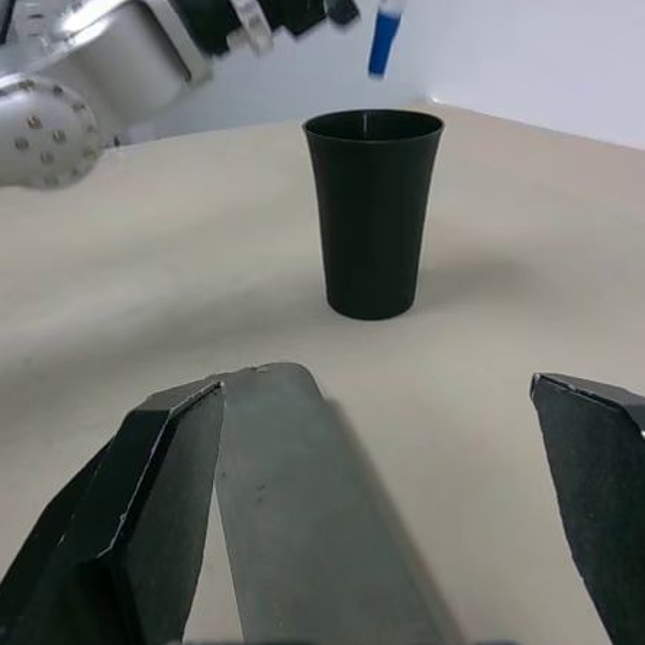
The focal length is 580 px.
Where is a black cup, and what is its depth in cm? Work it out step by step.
Pixel: (371, 261)
Edges: (373, 110), (373, 319)
Apparent size = 319 − 110 = 209 px
Actual size ≈ 12.6 cm
Depth = focal length × actual size ÷ apparent size = 580 × 12.6 ÷ 209 = 35.0 cm
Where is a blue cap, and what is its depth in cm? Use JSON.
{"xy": [381, 36], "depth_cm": 28.3}
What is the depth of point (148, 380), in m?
0.30
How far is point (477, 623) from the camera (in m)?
0.19
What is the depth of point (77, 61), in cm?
23.2
